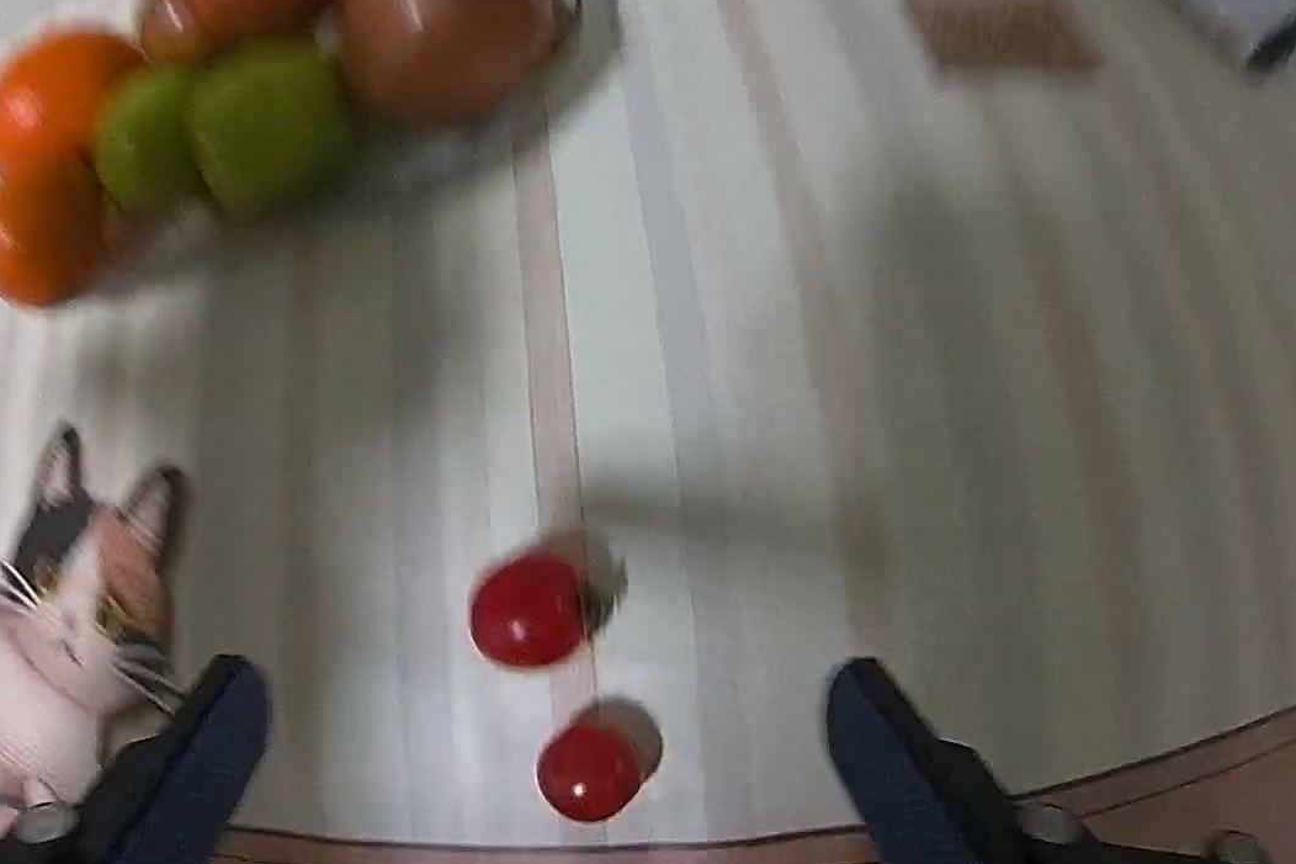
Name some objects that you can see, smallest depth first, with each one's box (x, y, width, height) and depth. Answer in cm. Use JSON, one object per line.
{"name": "red cherry tomato", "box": [537, 721, 106, 102], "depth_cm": 17.8}
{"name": "red cherry tomato", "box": [469, 550, 120, 119], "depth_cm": 18.4}
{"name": "green fruit", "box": [186, 38, 170, 180], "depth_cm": 20.9}
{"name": "green fruit", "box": [94, 69, 106, 145], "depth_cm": 23.1}

